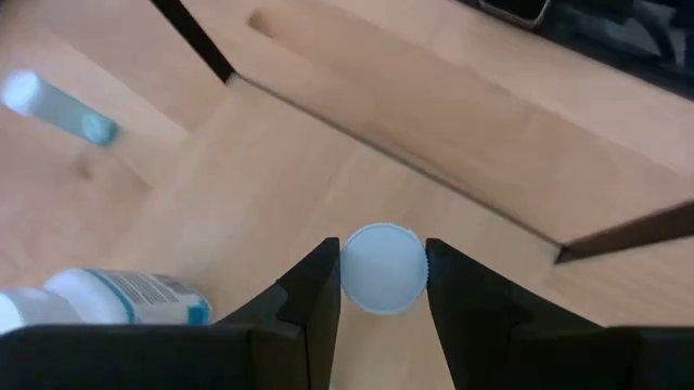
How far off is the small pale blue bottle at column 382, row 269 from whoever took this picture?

Approx. 10.0 centimeters

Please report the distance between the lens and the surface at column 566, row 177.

Approx. 20.2 centimeters

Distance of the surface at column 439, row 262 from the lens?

Approx. 9.1 centimeters

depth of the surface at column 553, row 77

Approx. 21.9 centimeters

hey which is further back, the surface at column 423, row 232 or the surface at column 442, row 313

The surface at column 423, row 232

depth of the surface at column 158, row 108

Approx. 27.0 centimeters

